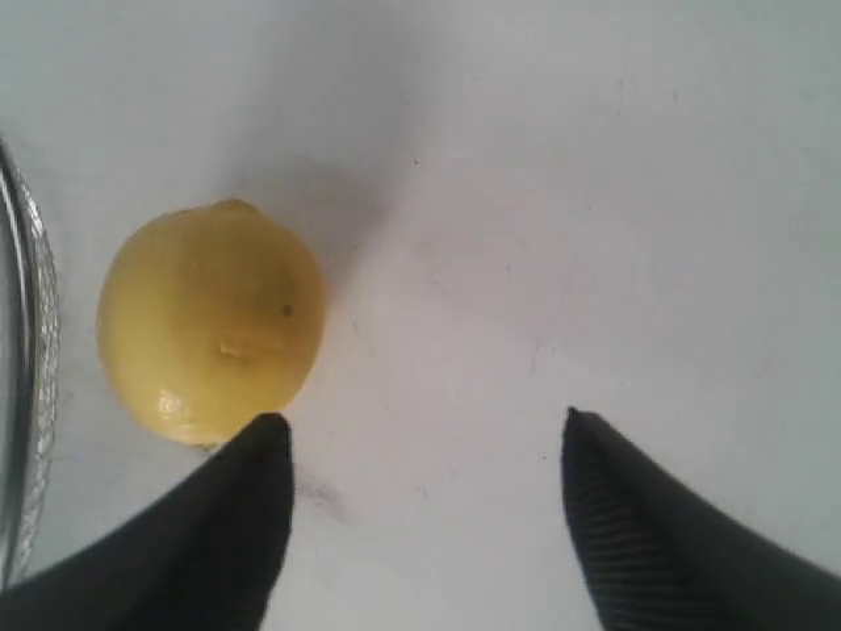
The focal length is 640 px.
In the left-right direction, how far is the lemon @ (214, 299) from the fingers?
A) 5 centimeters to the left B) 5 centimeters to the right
A
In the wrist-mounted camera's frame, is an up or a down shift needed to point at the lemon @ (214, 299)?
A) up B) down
A
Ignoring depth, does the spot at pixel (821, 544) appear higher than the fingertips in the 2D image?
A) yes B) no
B
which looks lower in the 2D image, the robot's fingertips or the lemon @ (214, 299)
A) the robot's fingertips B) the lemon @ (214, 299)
A
